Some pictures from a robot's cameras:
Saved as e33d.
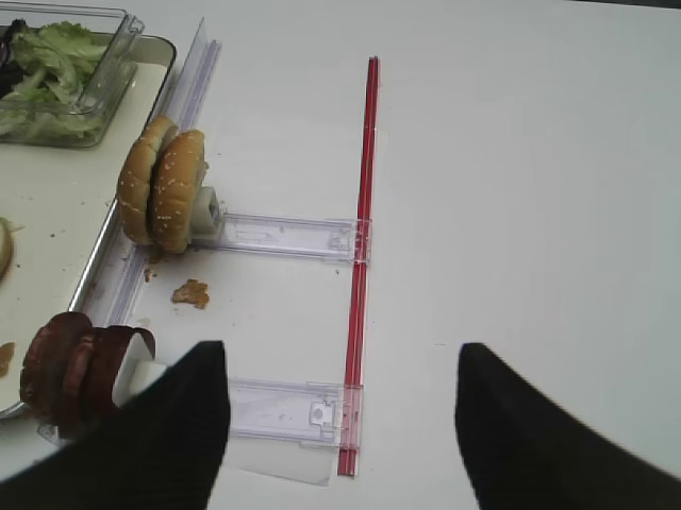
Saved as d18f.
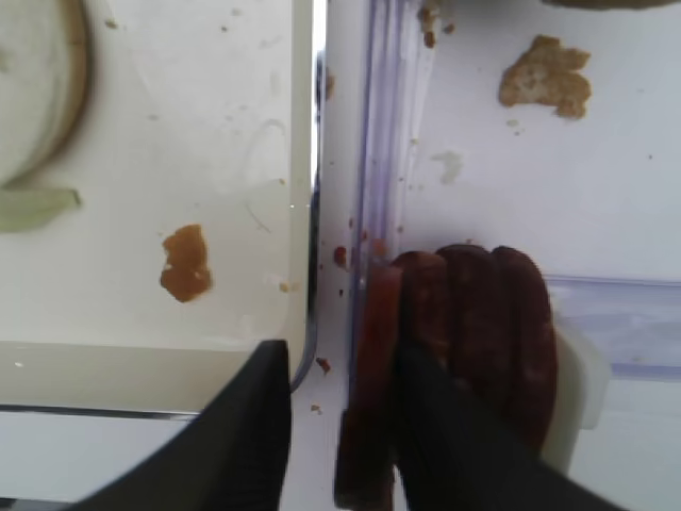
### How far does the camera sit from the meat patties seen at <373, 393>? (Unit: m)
about 0.109 m

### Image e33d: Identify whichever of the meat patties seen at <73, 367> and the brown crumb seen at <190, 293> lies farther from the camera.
the brown crumb

